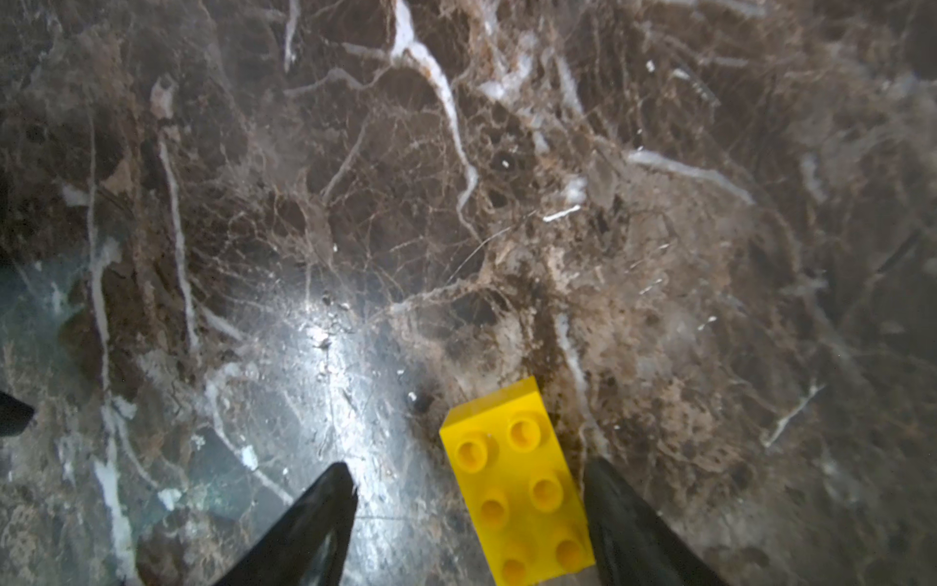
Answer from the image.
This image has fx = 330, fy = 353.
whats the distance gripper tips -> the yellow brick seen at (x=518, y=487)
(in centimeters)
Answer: Close to 1.4 centimetres.
